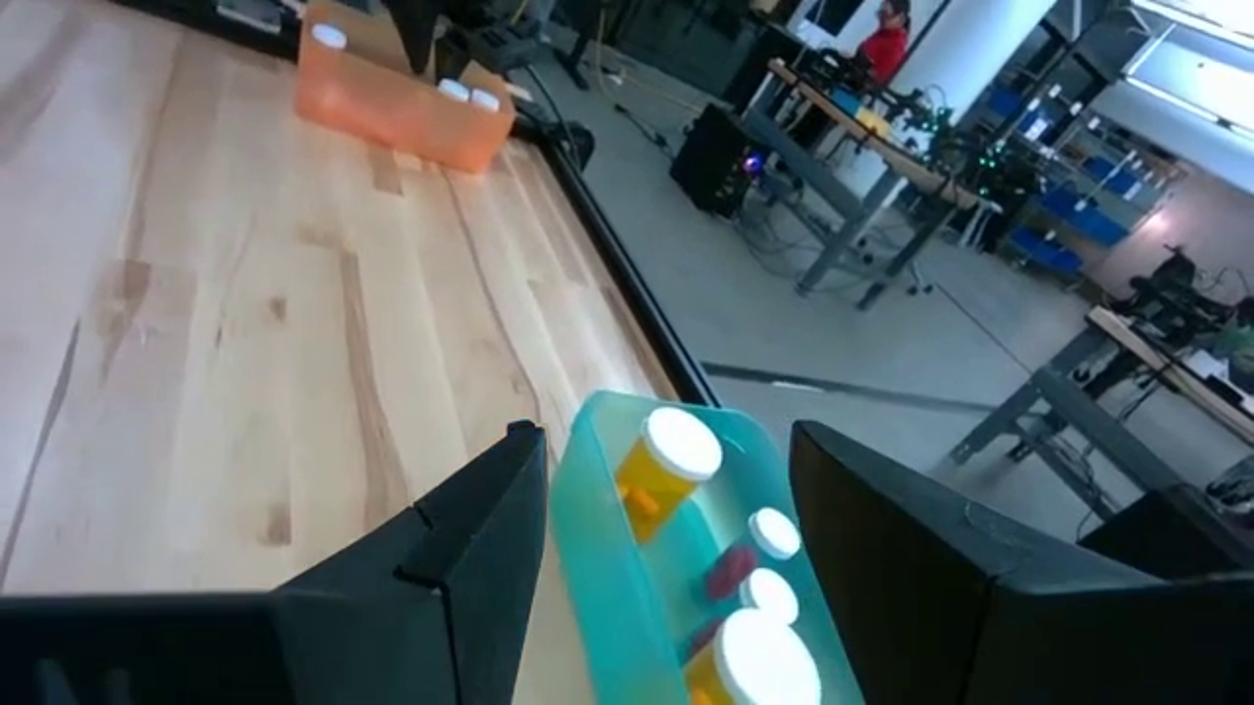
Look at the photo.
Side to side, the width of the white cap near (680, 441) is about 45 millimetres.
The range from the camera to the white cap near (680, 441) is 336 millimetres.
